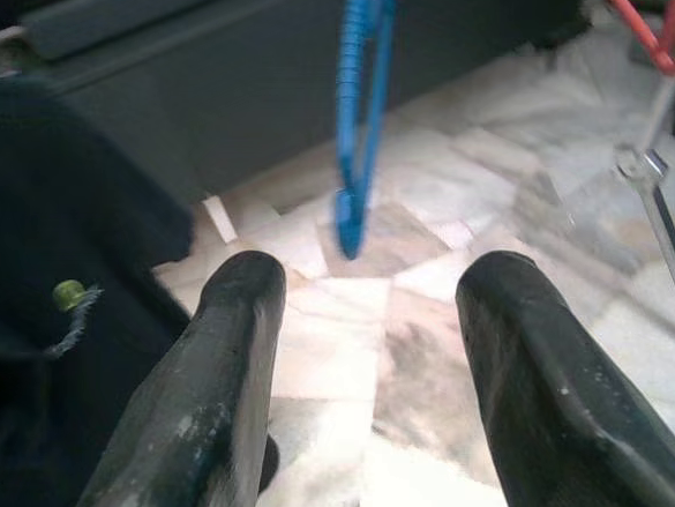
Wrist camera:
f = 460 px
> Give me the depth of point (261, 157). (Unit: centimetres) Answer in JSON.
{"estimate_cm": 103.6}
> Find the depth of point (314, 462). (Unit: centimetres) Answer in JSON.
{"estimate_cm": 77.8}
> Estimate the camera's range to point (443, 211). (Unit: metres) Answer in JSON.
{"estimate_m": 1.147}
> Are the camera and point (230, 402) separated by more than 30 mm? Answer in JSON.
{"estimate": true}
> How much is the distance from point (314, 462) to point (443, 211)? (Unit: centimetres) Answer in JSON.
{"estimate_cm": 66.2}
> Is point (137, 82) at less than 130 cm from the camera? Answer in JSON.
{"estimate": true}
